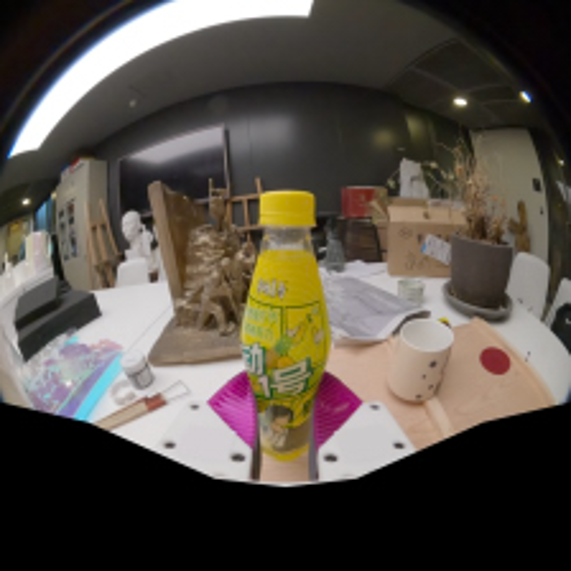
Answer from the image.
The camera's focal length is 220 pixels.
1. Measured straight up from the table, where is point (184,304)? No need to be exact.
Around 9cm.
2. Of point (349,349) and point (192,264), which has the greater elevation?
Point (192,264).
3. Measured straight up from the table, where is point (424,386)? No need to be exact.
Around 5cm.
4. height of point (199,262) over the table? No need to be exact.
Around 17cm.
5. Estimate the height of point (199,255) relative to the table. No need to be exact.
Around 19cm.
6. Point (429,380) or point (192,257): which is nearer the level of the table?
Point (429,380).
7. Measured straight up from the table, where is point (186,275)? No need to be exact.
Around 15cm.
